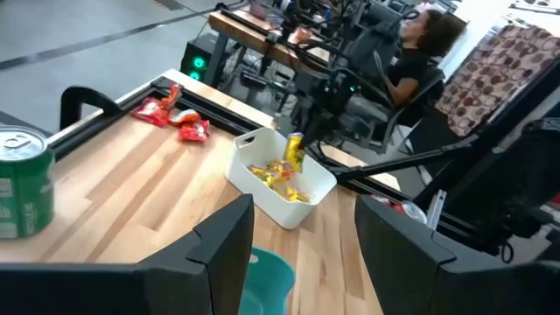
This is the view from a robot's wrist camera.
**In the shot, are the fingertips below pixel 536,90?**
Yep

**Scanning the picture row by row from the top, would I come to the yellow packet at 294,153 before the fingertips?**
Yep

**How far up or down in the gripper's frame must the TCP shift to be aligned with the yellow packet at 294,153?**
Down by 0.118 meters

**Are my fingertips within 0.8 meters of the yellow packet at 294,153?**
Yep

